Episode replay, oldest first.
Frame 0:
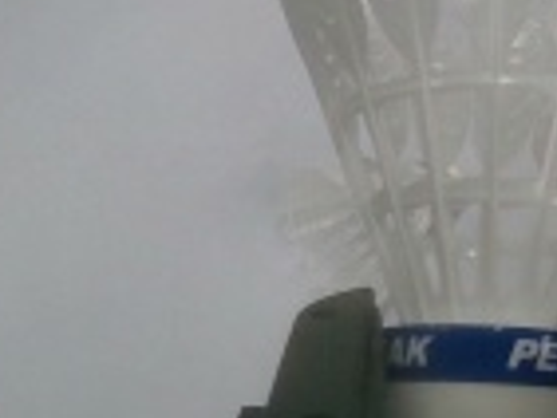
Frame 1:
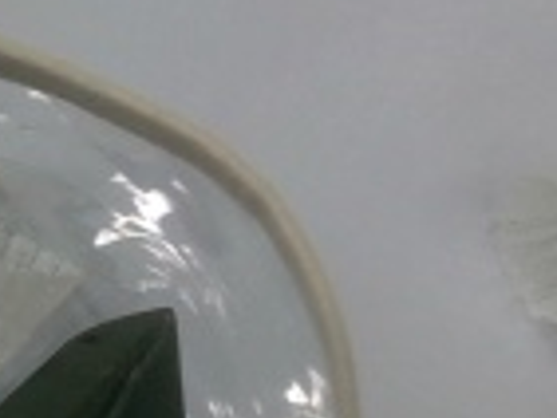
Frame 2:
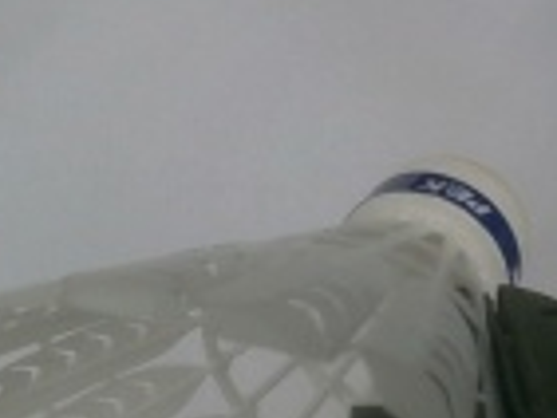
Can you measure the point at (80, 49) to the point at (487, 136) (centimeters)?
17.8 cm
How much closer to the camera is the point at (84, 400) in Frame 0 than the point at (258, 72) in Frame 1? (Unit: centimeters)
5.2 cm
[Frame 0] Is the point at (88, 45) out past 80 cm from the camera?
no
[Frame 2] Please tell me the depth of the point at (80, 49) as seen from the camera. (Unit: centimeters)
37.4 cm
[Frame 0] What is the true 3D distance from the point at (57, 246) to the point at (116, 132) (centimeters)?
5.5 cm
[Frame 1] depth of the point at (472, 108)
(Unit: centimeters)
39.1 cm
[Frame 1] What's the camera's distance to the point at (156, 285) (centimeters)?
35.3 cm
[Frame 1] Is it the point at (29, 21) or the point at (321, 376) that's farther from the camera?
the point at (29, 21)
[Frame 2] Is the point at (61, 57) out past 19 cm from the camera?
yes
